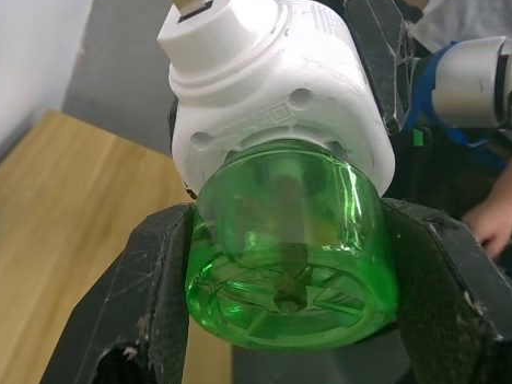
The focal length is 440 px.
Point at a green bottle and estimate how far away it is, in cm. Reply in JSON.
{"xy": [291, 272], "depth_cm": 7.9}
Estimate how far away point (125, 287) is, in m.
0.067
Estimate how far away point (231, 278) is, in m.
0.078
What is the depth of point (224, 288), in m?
0.080
